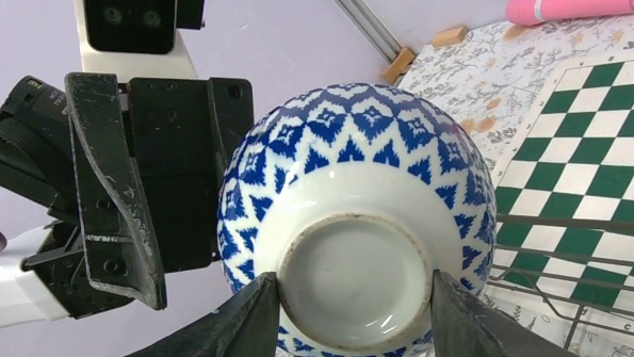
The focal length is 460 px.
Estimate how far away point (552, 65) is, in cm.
61.0
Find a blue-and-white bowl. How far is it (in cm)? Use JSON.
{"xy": [357, 208], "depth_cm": 13.9}
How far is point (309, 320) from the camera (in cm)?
14.9
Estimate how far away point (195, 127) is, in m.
0.239
